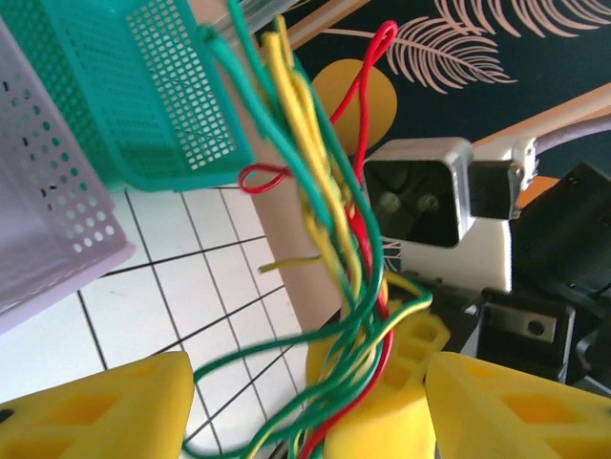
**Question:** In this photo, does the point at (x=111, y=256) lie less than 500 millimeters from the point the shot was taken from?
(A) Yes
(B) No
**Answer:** A

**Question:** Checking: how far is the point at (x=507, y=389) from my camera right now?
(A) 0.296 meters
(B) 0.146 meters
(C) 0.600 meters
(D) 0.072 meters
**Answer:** D

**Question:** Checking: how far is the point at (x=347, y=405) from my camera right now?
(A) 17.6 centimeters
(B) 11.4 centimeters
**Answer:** B

